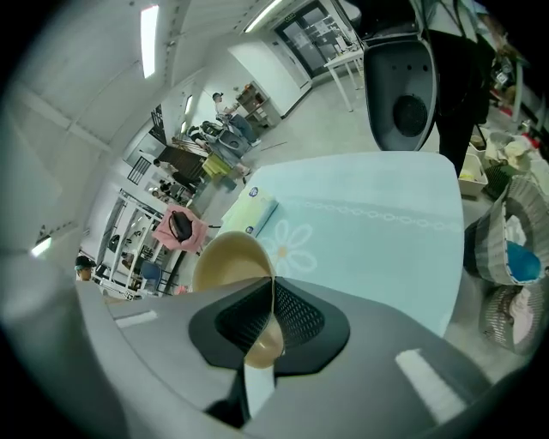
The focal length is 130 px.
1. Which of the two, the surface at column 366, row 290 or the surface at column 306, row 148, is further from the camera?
That would be the surface at column 306, row 148.
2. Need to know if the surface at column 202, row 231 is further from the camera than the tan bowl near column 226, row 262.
yes
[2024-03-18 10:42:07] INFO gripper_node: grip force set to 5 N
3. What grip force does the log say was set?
The log says the grip force was set to 5 N.
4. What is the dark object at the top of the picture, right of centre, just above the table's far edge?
It looks like the back of a dark grey plastic chair.
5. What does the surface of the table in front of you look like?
It is a pale blue-green tabletop with a white flower pattern.
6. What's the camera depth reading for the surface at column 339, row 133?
That's 1.44 m.
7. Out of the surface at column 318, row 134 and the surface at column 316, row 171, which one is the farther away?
The surface at column 318, row 134 is further away.
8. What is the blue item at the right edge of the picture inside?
It is inside a grey basket.
